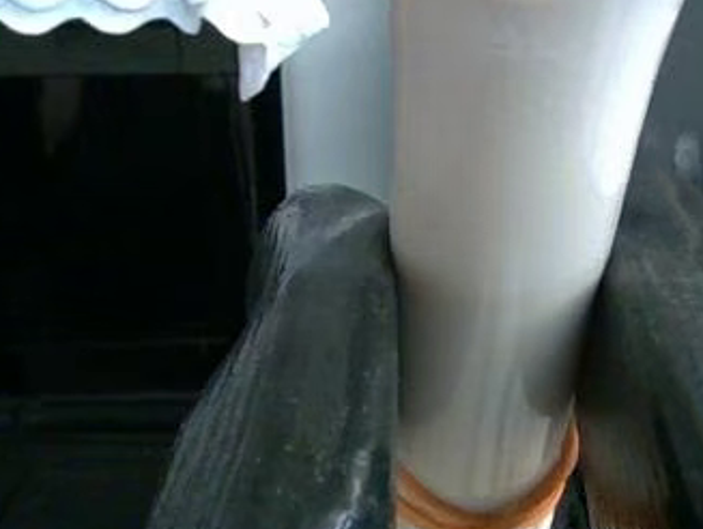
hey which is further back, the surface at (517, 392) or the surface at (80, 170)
The surface at (80, 170)
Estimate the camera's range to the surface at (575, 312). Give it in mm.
80 millimeters
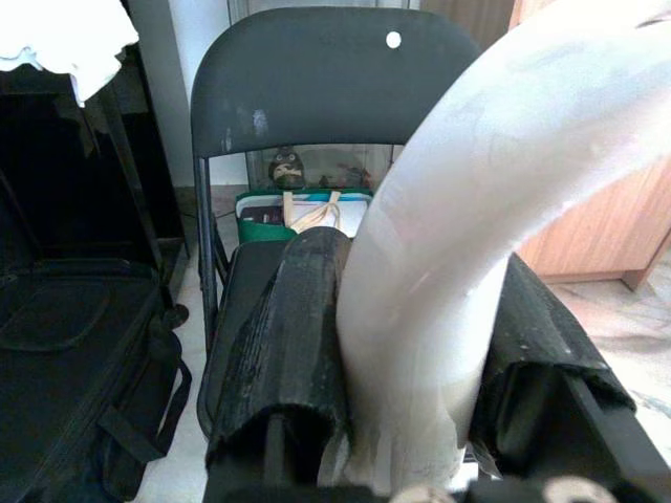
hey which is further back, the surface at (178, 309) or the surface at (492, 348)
The surface at (178, 309)
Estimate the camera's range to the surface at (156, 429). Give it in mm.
807 millimeters
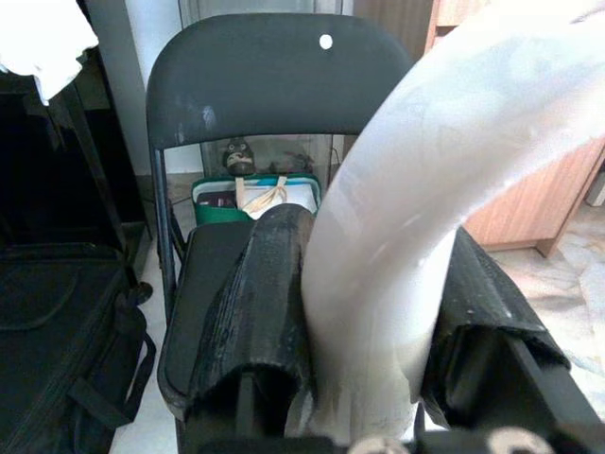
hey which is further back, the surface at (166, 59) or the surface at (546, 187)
The surface at (546, 187)
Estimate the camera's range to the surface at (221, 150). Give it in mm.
1274 millimeters
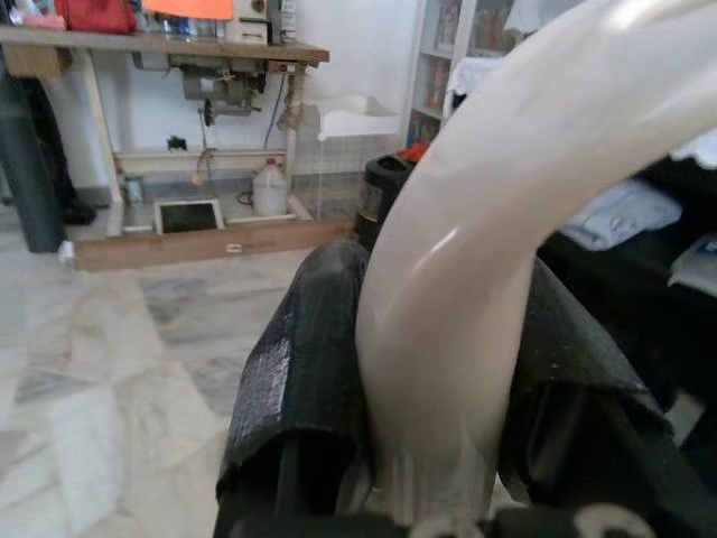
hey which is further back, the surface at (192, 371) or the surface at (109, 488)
The surface at (192, 371)
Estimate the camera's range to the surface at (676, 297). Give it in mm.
815 millimeters
